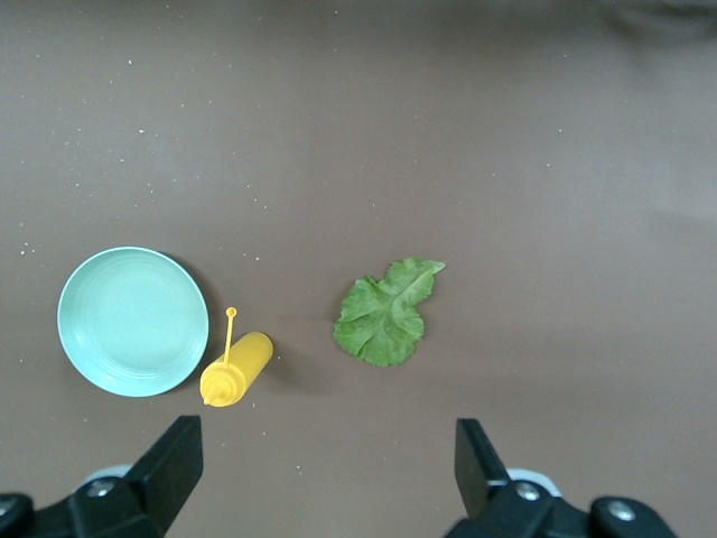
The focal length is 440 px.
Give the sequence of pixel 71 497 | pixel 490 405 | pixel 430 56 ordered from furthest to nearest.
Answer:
1. pixel 490 405
2. pixel 430 56
3. pixel 71 497

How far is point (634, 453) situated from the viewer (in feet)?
1.95

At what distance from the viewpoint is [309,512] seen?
0.61 m

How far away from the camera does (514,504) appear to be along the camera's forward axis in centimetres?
9.9

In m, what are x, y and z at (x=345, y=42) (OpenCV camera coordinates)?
(-0.020, -0.292, 0.550)

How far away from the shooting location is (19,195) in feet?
1.88

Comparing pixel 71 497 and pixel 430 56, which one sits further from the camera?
pixel 430 56

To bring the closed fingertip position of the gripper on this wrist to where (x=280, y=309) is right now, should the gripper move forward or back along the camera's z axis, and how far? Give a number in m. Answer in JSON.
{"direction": "forward", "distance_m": 0.419}

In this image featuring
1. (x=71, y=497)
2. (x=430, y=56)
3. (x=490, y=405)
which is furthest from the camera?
(x=490, y=405)

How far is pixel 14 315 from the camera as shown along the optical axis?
587mm

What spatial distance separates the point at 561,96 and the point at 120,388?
2.277 ft

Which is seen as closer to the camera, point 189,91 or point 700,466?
point 189,91

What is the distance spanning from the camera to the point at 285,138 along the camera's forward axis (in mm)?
562

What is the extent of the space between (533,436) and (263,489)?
0.38 metres

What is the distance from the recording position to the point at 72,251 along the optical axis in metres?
0.58

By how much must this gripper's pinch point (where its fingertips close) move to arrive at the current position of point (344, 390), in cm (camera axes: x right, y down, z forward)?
(-1.2, 10.4, 42.8)

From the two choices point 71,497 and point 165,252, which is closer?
point 71,497

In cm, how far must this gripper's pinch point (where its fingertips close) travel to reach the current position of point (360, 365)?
43.1

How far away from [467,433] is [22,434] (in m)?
0.71

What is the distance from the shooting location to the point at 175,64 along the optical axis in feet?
1.82

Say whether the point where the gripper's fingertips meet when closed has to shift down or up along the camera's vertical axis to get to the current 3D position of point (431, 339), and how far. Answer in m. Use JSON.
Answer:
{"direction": "down", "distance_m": 0.032}

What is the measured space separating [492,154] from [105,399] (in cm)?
62.1

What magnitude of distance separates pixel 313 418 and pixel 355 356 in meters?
0.10

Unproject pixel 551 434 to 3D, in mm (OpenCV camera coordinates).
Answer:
(263, 225, 594)

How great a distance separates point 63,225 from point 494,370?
0.61 m

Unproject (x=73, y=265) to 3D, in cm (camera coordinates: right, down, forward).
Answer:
(-38.8, -0.8, 57.9)

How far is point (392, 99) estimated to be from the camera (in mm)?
556
